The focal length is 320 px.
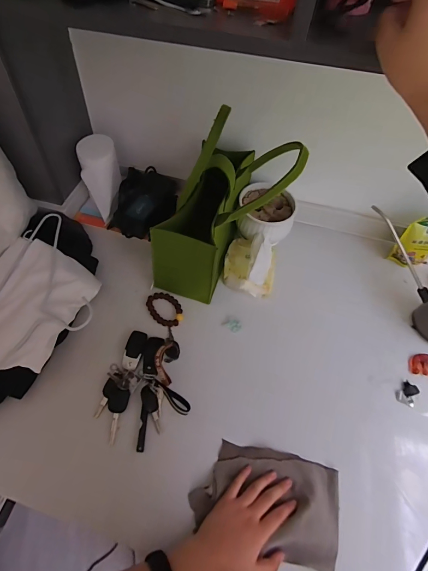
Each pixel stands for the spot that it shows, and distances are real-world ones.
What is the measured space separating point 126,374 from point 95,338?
0.121 meters

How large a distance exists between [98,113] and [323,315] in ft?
2.260

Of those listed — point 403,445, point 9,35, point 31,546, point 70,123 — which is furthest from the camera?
point 31,546

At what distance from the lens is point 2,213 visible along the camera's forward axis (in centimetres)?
58.8

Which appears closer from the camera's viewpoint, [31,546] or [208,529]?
[208,529]

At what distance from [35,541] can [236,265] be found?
3.935ft

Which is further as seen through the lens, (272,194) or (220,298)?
(220,298)

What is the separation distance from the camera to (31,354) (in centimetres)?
54.9

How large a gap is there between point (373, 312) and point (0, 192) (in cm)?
78.2

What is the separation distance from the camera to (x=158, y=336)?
2.174ft

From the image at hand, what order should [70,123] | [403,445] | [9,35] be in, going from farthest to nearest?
[70,123]
[403,445]
[9,35]

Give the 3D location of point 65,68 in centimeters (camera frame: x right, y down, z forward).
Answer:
(-30.6, -44.7, 58.7)

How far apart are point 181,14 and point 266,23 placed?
10.1cm

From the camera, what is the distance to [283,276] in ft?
2.385

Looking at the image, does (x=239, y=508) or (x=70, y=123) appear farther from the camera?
(x=70, y=123)

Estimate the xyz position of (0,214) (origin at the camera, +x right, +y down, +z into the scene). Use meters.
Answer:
(-0.412, -0.140, 0.585)

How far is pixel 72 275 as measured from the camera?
61.9 cm

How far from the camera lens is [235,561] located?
1.585ft

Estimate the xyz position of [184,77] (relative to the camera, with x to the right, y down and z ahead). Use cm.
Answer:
(-6.7, -47.2, 66.8)

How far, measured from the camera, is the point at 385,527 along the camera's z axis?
556 millimetres

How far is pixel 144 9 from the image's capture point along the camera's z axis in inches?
13.33

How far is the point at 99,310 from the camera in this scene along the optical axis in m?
0.692

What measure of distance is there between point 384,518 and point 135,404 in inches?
16.37
